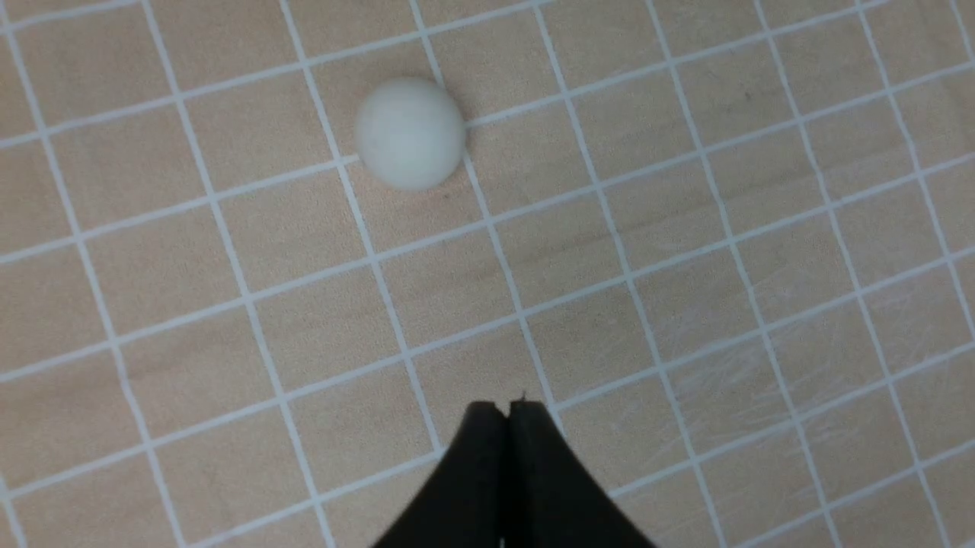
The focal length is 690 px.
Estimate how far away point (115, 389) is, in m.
0.244
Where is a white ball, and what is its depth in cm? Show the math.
Pixel: (411, 134)
Endpoints: (371, 94), (450, 174)
Size in the image = sqrt((450 - 371)^2 + (174 - 94)^2) = 112 px
Actual size: about 3.8 cm
Depth = focal length * actual size / size in the image = 690 * 3.8 / 112 = 23.4 cm
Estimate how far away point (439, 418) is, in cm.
26.3
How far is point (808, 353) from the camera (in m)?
0.292
